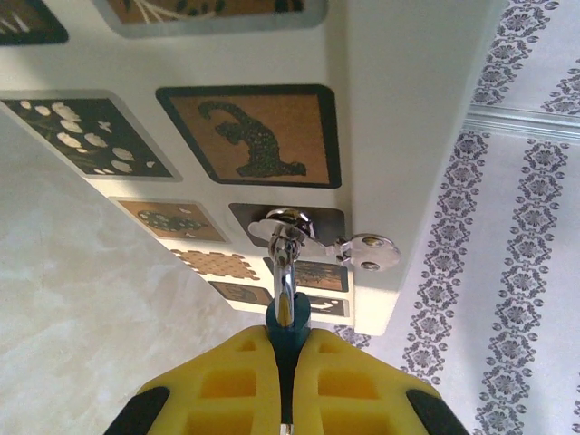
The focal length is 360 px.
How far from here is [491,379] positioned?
60.6 cm

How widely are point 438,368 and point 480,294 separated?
154mm

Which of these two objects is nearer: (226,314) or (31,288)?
(31,288)

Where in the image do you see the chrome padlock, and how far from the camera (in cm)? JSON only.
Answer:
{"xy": [288, 222], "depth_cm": 8.8}

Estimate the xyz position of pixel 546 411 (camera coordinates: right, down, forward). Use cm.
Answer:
(42.9, 31.3, 57.8)

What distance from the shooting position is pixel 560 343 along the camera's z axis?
23.40 inches

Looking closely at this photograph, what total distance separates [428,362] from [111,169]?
68.0cm

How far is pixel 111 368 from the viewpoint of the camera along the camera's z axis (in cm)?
15.9

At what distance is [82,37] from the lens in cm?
5.2

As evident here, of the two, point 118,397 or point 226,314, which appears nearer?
point 118,397

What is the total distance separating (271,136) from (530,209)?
748mm

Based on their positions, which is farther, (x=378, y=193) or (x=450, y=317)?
(x=450, y=317)

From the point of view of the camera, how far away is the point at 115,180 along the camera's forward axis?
93 millimetres

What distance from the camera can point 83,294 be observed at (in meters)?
0.135

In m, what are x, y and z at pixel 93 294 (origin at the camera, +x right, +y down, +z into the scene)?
(-0.075, 0.029, 0.140)

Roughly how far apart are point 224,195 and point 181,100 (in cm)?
3.0

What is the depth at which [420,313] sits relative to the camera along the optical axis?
0.658m

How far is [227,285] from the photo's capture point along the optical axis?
16.0 cm
